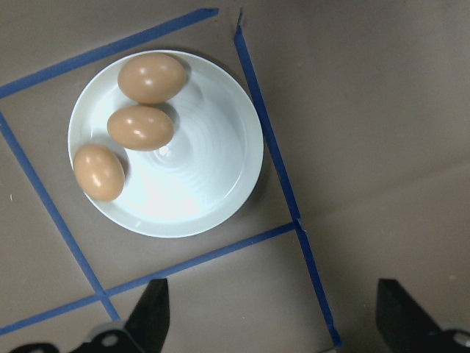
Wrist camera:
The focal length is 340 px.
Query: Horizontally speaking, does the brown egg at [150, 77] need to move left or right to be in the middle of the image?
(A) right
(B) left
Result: A
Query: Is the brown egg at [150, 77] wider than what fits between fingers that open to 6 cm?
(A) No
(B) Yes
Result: A
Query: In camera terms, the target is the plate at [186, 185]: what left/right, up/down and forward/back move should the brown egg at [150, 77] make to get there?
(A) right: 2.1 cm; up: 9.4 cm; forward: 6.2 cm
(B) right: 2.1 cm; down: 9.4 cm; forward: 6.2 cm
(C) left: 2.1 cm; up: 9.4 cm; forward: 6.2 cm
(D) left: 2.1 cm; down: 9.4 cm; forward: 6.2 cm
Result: B
